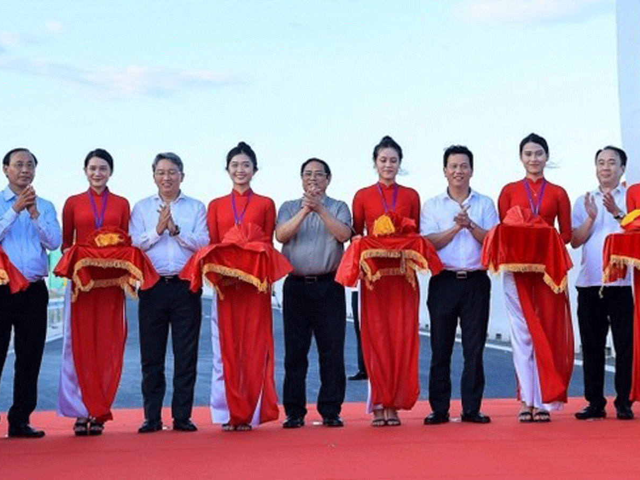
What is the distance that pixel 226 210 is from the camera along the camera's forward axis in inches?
298

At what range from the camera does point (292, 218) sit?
7.51 metres

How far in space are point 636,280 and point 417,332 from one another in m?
1.31

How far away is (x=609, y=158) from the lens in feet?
25.2

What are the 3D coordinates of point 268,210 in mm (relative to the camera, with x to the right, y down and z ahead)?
(-304, -170, 7574)

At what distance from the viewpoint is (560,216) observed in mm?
7655

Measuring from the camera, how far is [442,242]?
7548 millimetres

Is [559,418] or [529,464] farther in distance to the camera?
[559,418]

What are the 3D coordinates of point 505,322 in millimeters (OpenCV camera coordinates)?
(3072, 1362, 21444)

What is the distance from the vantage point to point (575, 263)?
1824 cm

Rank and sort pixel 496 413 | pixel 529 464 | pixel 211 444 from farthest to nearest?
1. pixel 496 413
2. pixel 211 444
3. pixel 529 464

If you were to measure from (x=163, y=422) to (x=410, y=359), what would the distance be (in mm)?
1665

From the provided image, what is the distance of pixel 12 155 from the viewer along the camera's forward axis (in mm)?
7399

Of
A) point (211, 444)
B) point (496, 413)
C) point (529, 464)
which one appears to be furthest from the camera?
point (496, 413)

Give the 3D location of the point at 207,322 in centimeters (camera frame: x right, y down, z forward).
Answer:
(-253, 185, 2912)

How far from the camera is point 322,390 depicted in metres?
7.64

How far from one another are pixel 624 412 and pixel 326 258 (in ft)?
6.58

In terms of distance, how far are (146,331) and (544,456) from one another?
2650 mm

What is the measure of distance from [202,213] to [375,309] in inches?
46.0

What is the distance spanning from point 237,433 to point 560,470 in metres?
2.31

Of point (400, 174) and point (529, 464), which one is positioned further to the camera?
point (400, 174)

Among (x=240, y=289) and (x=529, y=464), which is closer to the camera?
(x=529, y=464)

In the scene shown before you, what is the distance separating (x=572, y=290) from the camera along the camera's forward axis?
64.1ft
